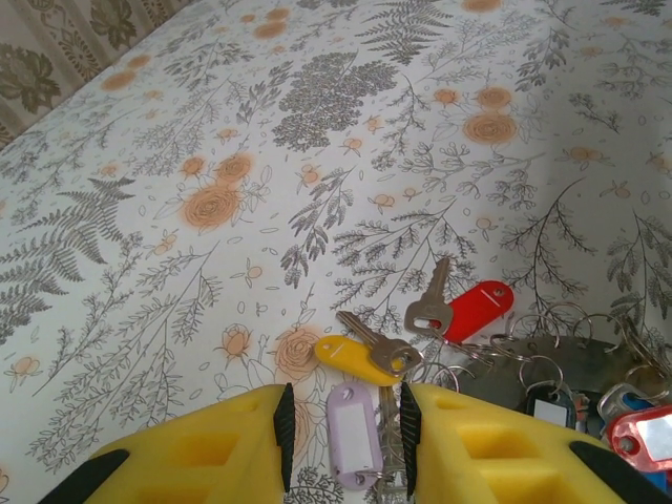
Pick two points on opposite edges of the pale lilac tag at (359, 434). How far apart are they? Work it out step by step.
Physical size ≈ 2.3 cm
Edge pixels: (329, 440), (377, 432)
Size in pixels = √((377 − 329)² + (440 − 432)²) = 49 px
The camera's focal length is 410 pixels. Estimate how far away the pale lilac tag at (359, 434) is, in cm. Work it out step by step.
Depth = focal length × physical size ÷ size in pixels = 410 × 2.3 ÷ 49 = 19.2 cm
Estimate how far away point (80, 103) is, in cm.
44.2
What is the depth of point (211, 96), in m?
0.406
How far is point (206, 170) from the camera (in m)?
0.335
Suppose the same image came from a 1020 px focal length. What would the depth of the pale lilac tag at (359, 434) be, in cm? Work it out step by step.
Depth = focal length × physical size ÷ size in pixels = 1020 × 2.3 ÷ 49 = 47.9 cm
